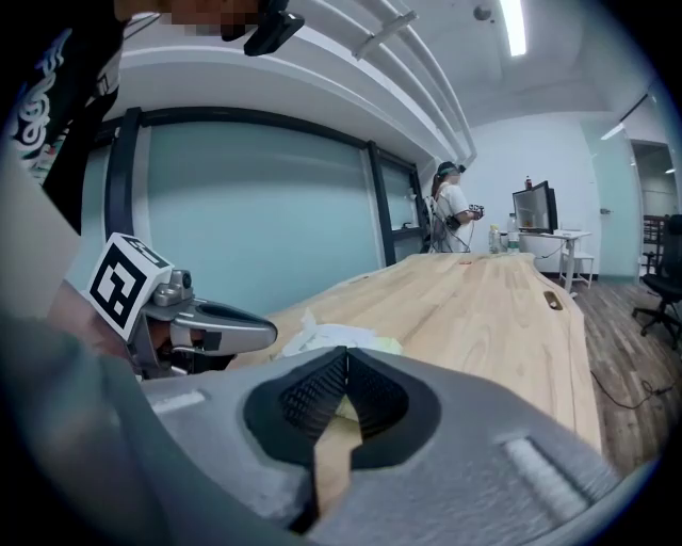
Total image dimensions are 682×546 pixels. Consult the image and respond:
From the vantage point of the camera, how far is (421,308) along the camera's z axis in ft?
1.21

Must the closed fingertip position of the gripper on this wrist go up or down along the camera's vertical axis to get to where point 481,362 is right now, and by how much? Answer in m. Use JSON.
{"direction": "down", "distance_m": 0.080}

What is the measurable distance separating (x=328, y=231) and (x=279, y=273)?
1.425 feet

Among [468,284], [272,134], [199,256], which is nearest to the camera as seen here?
[468,284]

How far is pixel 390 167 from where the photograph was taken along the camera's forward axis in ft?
5.09

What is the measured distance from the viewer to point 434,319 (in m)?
0.31

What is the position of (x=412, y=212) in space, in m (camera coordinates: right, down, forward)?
(0.848, -0.719, 1.890)

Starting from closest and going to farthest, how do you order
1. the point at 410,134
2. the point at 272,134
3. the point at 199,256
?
the point at 199,256, the point at 272,134, the point at 410,134

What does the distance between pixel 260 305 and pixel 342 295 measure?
0.53m

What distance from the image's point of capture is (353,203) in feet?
4.01

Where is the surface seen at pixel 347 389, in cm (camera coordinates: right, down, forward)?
(0.1, 8.3, 9.6)

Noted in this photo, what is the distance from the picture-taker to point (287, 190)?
872 millimetres

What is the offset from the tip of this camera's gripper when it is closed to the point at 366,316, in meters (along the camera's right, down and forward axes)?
(0.057, 0.063, 0.280)

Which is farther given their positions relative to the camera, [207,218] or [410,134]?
[410,134]

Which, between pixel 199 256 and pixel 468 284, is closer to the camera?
pixel 468 284

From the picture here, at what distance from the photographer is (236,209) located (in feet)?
2.30

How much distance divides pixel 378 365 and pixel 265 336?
127 mm

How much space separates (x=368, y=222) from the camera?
1.34 metres

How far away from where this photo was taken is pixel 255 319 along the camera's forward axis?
17.4cm

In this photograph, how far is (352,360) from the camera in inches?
3.78

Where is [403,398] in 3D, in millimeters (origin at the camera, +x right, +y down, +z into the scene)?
(24, 55, 55)

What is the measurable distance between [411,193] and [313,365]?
2196 mm

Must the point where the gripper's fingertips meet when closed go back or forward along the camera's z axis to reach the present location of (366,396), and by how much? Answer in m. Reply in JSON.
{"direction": "back", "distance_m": 0.027}

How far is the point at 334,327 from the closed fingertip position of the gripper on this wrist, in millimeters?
161

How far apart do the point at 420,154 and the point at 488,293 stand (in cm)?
183.6

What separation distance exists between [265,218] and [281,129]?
0.62 m
